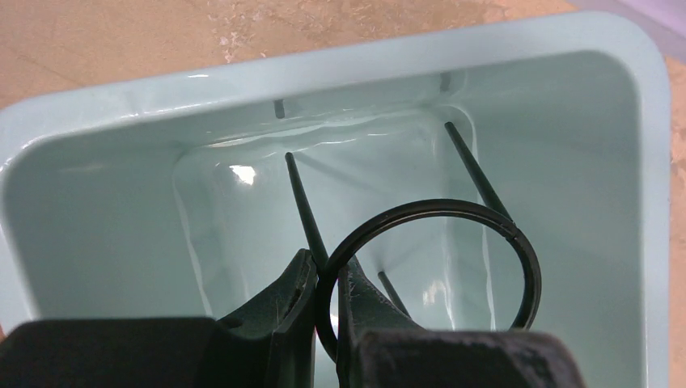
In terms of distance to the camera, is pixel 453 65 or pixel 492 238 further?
pixel 492 238

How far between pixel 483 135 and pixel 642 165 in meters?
0.092

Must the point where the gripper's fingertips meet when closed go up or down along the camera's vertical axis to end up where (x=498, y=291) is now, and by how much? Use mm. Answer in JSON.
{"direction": "down", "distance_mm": 36}

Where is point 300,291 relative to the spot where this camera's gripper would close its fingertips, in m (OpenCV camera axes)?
(-0.005, 0.000, -0.055)

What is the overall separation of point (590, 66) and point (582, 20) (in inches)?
0.63

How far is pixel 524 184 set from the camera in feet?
0.566

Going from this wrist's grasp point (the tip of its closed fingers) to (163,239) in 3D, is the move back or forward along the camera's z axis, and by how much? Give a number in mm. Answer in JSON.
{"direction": "forward", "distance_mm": 27}

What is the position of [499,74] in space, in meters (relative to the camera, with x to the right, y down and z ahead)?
(0.053, -0.043, 0.120)

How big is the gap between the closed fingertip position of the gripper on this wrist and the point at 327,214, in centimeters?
10.4

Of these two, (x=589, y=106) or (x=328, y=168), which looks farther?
(x=328, y=168)

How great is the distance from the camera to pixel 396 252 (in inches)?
10.26

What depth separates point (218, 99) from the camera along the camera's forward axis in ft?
0.305

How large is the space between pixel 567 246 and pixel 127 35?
275 millimetres

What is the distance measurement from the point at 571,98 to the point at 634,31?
0.089ft

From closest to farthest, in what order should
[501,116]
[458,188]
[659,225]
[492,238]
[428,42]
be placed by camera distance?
[428,42] < [659,225] < [501,116] < [492,238] < [458,188]

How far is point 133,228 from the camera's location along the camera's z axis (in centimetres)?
14.9

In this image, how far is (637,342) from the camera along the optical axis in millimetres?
129

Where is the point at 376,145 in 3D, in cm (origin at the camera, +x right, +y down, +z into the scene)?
(2.0, -3.7, 24.6)

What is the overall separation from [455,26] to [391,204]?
132 millimetres

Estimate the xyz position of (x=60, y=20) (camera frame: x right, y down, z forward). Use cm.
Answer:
(-17.7, -10.9, 21.2)

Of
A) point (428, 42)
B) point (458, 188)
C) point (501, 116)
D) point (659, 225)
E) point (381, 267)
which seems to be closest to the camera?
point (428, 42)

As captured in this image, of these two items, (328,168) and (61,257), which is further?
(328,168)

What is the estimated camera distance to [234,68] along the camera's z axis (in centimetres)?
9.3

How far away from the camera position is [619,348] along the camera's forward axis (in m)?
0.138

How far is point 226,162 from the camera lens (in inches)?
9.33

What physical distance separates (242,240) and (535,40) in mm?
210

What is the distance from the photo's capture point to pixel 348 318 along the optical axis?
0.075 m
